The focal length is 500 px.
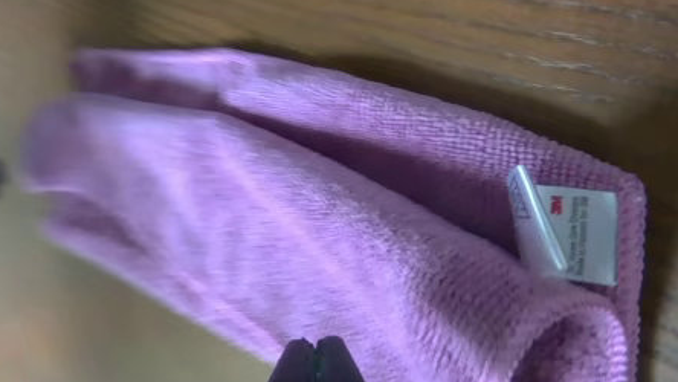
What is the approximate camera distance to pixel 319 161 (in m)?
0.155

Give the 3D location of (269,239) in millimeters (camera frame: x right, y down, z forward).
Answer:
(-25, 17, 179)

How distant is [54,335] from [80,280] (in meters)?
0.096

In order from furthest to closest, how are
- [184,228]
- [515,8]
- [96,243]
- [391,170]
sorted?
[96,243], [184,228], [391,170], [515,8]

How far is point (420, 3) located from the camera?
0.143 m

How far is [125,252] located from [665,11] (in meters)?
0.236

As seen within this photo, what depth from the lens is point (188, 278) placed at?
8.66 inches

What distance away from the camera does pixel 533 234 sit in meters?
0.116

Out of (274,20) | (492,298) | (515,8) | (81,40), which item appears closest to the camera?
(492,298)

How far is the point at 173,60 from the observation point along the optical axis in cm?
21.8

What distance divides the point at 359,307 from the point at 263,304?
50mm

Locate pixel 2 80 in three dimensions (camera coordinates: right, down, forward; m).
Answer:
(-0.285, -0.094, 0.401)

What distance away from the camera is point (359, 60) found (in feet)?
0.525

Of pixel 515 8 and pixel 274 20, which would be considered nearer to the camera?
pixel 515 8

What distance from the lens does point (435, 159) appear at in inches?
5.46

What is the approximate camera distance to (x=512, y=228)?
0.127 m

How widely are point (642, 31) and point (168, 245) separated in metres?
0.192

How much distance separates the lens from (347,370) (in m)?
0.077

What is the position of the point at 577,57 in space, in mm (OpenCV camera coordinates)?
(56, -31, 119)

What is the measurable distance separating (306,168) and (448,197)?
43 millimetres

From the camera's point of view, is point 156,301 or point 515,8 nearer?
point 515,8

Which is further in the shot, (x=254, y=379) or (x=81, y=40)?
(x=81, y=40)

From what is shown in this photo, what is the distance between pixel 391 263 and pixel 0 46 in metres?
0.422
